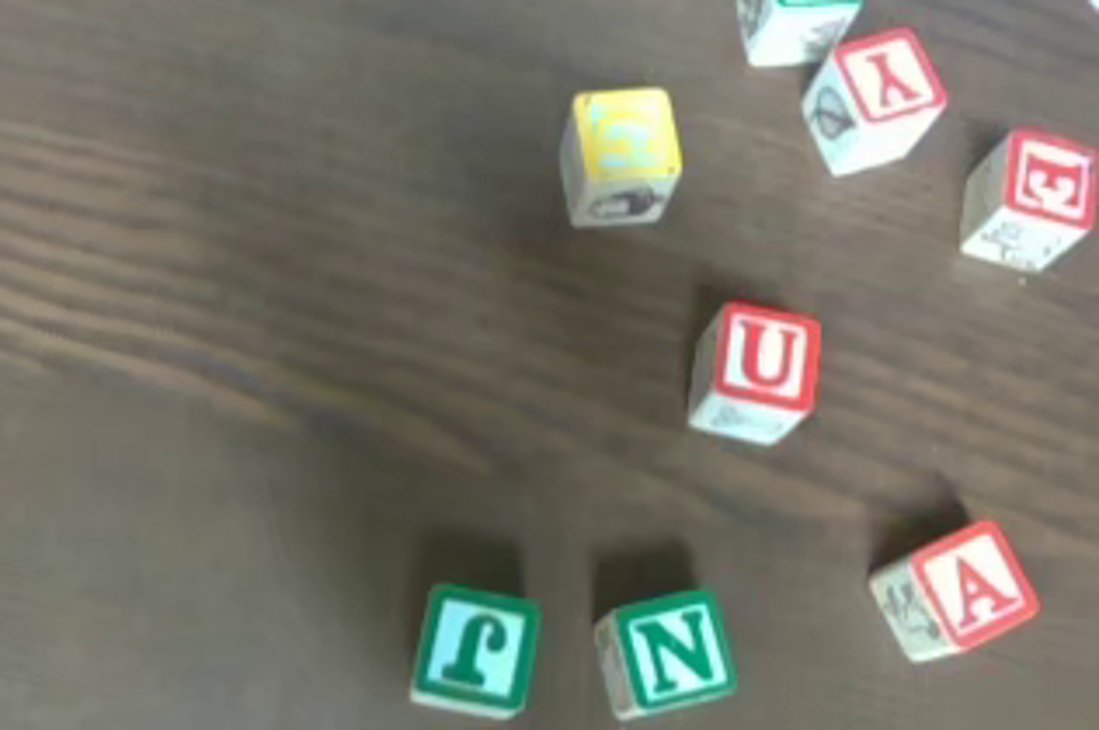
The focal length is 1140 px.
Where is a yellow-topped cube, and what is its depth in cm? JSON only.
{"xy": [620, 137], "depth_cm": 34.6}
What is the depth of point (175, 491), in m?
0.338
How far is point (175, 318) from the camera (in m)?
0.351
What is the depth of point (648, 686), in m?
0.307
